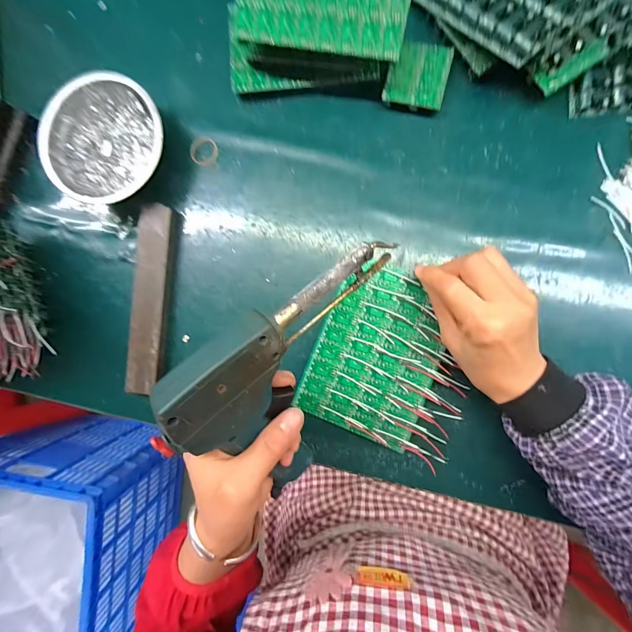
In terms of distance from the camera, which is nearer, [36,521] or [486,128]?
[486,128]

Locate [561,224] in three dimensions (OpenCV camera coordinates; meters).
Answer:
(0.242, -0.090, 0.301)

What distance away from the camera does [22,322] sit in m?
0.304

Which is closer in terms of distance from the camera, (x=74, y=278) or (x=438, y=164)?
(x=438, y=164)

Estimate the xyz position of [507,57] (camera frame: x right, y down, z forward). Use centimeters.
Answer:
(16.5, -22.3, 26.4)

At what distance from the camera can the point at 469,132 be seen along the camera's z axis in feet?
0.996

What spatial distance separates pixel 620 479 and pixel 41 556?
3.839 feet

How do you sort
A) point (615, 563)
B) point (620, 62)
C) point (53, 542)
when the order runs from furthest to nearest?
point (53, 542) → point (620, 62) → point (615, 563)

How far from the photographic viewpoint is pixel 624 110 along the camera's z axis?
28.8 cm

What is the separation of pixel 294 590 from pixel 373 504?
15.5 centimetres

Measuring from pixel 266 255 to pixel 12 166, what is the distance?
0.975ft

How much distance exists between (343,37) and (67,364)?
443mm

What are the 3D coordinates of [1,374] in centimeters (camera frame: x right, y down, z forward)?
(-34.3, 6.4, 32.4)

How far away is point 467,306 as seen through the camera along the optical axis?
0.743 ft

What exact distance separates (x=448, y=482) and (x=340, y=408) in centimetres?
13.1

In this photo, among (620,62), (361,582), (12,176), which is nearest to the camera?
(361,582)

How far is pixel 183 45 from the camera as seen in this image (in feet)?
1.061

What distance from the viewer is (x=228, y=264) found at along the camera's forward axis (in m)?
0.326

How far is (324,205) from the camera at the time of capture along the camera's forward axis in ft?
1.037

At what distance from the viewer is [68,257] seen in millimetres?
338

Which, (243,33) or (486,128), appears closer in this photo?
(243,33)

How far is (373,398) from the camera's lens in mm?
300

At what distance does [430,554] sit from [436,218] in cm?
30.7
